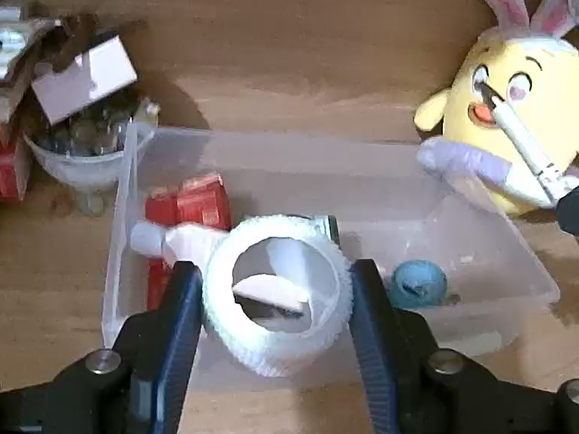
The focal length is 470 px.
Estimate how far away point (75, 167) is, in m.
0.30
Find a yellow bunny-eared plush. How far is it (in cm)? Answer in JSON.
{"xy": [539, 72], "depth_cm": 35.5}
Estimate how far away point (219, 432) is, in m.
0.21
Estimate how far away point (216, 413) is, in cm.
22.3
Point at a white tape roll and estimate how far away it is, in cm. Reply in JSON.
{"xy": [266, 352], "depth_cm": 10.0}
